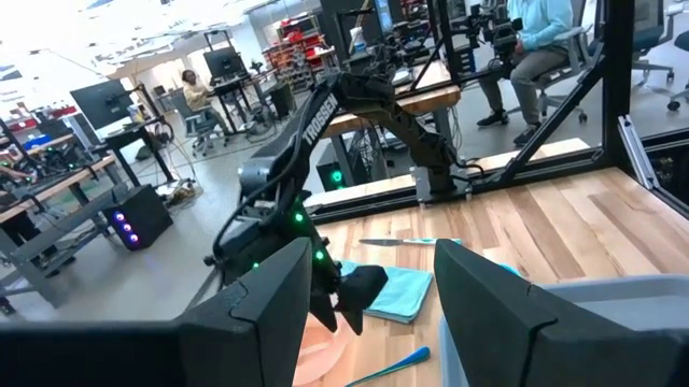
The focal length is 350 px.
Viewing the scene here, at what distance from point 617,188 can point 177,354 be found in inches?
32.81

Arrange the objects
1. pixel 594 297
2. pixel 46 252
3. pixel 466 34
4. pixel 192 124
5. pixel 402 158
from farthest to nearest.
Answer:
pixel 192 124
pixel 46 252
pixel 402 158
pixel 466 34
pixel 594 297

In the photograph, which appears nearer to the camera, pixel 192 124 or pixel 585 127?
pixel 585 127

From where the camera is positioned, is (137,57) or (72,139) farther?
(137,57)

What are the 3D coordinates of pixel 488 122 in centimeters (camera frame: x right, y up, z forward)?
(139.7, 73.6, 343.2)

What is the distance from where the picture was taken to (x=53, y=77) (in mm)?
4403

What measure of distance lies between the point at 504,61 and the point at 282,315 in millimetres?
1812

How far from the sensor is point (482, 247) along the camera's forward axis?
2.114 feet

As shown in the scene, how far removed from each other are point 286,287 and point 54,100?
5525 millimetres

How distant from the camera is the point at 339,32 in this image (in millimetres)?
3089

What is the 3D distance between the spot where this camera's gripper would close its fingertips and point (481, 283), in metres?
0.04

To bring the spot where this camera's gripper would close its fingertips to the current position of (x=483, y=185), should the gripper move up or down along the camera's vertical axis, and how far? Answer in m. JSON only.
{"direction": "up", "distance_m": 0.044}

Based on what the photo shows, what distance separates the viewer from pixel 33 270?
8.835 ft

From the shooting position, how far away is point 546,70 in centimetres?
271.3

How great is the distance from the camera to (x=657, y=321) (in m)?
0.42

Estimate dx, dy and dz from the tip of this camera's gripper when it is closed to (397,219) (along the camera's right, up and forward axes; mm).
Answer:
(110, -36, 713)

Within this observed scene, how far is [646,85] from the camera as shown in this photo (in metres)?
3.09

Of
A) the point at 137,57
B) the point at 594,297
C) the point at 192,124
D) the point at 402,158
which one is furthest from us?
the point at 192,124

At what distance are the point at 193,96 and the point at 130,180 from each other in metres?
2.20

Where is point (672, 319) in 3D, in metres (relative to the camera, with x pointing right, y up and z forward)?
(0.391, -0.148, 0.415)

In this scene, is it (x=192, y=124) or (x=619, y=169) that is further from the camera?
(x=192, y=124)

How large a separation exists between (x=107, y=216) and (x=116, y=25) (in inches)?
124.29

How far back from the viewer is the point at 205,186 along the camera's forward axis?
441.7cm

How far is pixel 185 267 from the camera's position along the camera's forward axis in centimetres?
277.8

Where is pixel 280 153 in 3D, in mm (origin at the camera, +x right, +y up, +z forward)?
(-78, 51, 413)

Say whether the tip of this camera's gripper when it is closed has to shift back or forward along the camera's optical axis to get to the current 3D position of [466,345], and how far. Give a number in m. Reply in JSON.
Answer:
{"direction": "back", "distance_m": 0.025}

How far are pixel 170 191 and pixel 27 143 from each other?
1388 mm
